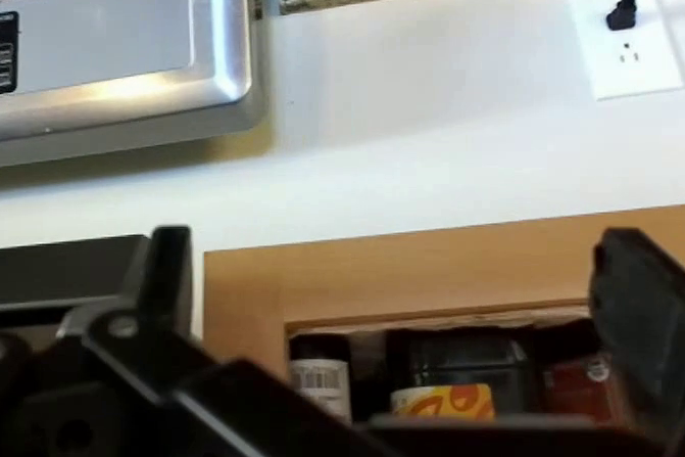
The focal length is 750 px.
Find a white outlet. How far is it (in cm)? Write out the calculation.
Location: (632, 65)
Opposite edges: (583, 53), (667, 32)
Size in the image = sqrt((667 - 583)^2 + (53 - 32)^2) = 87 px
Physical size ≈ 8.0 cm
Distance from the camera = focal length * physical size / size in the image = 750 * 8.0 / 87 = 69.0 cm
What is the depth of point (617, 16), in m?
0.72
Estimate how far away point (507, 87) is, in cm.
73.3
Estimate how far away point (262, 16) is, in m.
0.82
